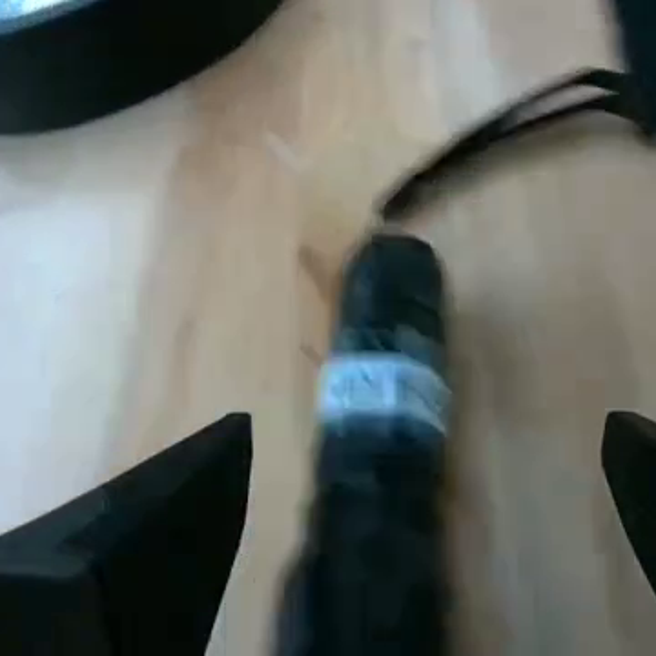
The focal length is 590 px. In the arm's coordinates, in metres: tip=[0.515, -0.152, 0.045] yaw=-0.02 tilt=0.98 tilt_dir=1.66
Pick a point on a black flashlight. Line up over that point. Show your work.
Black flashlight: pixel (385, 394)
Spot straight below the gripper: (436, 458)
Offset right in the picture ≈ -0.009 m
Offset up in the picture ≈ 0.013 m
Picture right, in the arm's axes = (cos(yaw), sin(yaw)) = (cos(-0.02), sin(-0.02)) = (1.000, -0.020)
Picture up, in the arm's axes = (-sin(yaw), cos(yaw)) = (0.020, 1.000)
Move = offset right · picture right + offset up · picture up = -0.009 · (1.000, -0.020) + 0.013 · (0.020, 1.000) = (-0.009, 0.013) m
Target = tip + move = (0.515, -0.152) + (-0.009, 0.013) = (0.506, -0.139) m
Length of the move = √((-0.009)² + 0.013²) = 0.016 m
Lined up already (within 0.02 m)? 0.016 < 0.02, so yes
